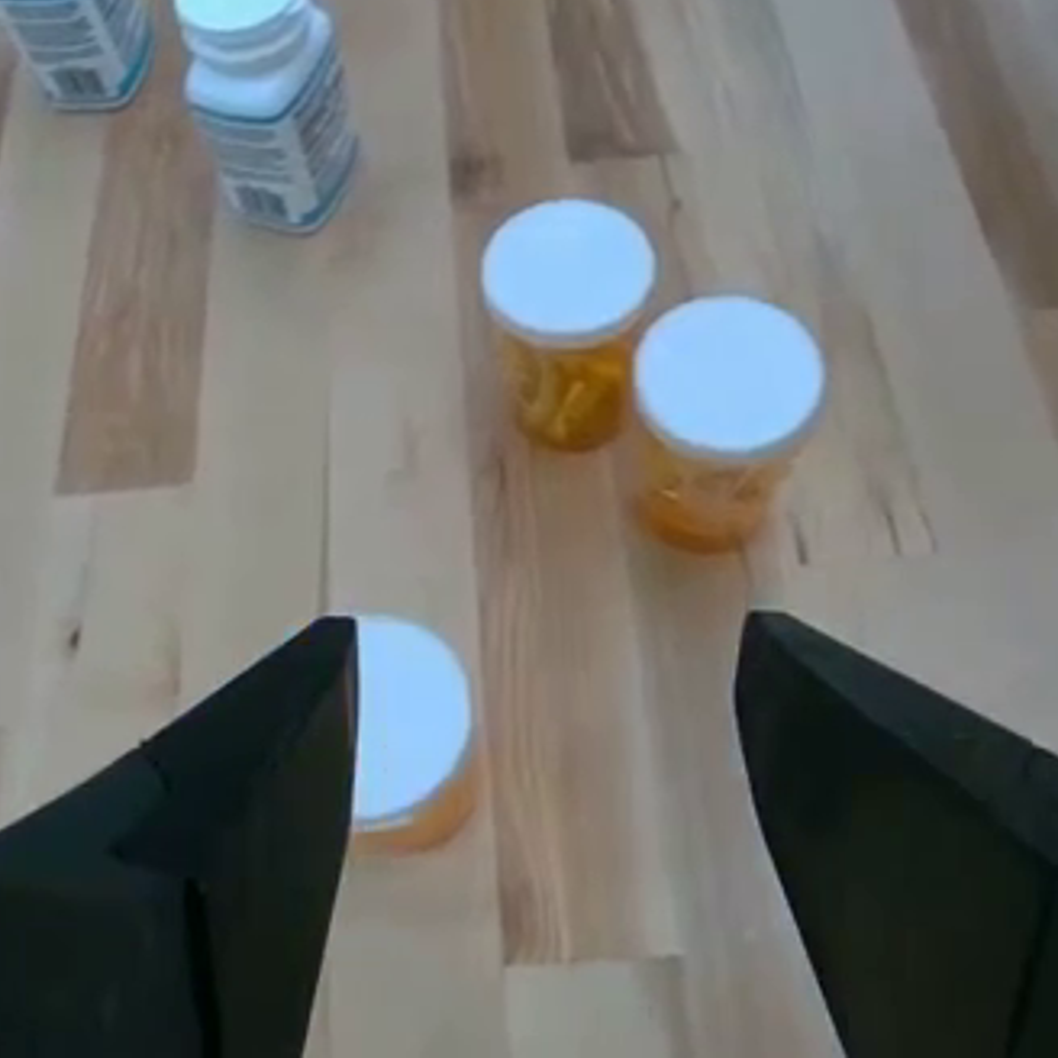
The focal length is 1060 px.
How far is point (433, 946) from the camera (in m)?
0.264
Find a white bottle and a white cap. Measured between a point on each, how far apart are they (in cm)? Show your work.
White bottle: pixel (262, 43), depth ~ 31.7 cm
White cap: pixel (730, 366), depth ~ 25.6 cm
Difference across the image ~ 16.3 cm
Depth difference = 31.7 - 25.6 = 6.1 cm
Distance = sqrt(difference across the image**2 + depth difference**2) = sqrt(16.3**2 + 6.1**2) = 17.4 cm
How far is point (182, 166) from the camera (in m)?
0.402
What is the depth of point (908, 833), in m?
0.073
